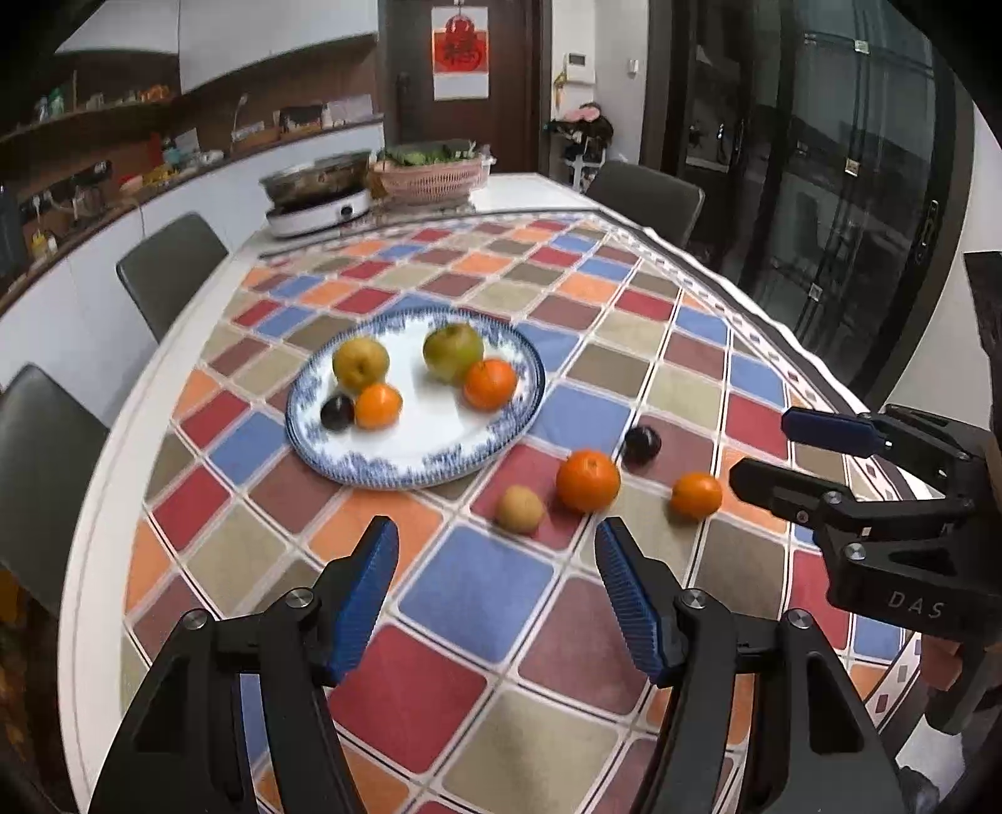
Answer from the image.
1. Scanning the photo from top to bottom, do you reach the green apple seen at (x=454, y=349) before the small tan fruit seen at (x=520, y=510)?
yes
2. Trimming the picture strip by strip from its bottom, does the green apple seen at (x=454, y=349) survive longer than the small tan fruit seen at (x=520, y=510)?
yes
